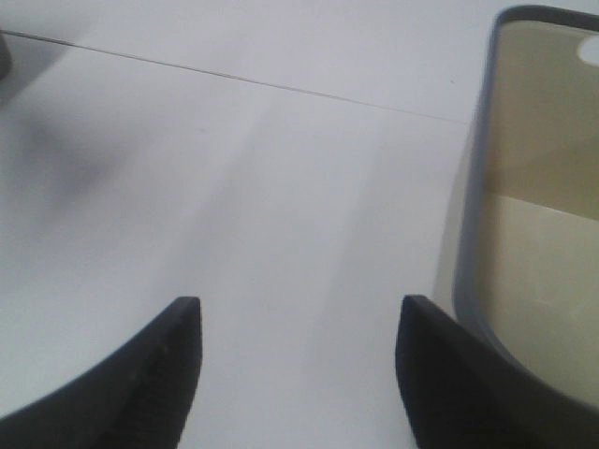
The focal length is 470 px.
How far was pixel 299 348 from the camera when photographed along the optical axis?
34.0 centimetres

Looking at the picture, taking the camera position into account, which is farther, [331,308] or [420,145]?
[420,145]

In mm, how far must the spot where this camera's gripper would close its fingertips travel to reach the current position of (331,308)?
247

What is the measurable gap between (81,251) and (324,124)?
269 mm

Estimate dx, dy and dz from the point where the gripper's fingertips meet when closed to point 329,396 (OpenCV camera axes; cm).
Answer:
(2.0, 9.6, 19.8)

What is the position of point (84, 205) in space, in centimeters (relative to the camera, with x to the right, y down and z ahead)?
(-19.1, -0.3, 41.9)

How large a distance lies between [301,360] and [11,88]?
440 mm

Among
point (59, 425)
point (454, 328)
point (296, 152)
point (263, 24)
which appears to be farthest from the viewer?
point (263, 24)

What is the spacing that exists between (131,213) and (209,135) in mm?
121

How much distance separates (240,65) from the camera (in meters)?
0.570

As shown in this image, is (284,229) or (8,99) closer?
(284,229)

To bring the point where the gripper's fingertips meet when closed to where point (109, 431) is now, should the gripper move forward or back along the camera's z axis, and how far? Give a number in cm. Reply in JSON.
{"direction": "back", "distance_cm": 5.5}

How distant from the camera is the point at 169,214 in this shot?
1.367ft

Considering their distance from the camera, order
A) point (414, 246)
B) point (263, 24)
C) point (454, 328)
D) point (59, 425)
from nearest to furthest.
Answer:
point (59, 425) → point (454, 328) → point (414, 246) → point (263, 24)

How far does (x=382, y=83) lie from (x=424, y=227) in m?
0.220

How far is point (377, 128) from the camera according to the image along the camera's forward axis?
50.6 centimetres

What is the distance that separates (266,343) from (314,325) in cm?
3.8

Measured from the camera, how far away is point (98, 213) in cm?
41.4

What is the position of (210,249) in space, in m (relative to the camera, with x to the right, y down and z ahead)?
(-0.075, 0.034, 0.394)

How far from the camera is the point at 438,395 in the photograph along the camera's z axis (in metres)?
0.095

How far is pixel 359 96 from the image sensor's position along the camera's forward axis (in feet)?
1.779

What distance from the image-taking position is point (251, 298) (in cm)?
36.5

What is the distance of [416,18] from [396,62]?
0.123 metres

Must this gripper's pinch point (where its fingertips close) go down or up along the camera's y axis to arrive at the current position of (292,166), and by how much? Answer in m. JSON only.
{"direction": "up", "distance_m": 0.072}

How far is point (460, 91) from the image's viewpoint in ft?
1.839

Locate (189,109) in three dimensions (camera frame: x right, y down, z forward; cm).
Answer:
(-12.0, -10.8, 51.2)

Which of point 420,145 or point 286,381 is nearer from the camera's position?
point 286,381
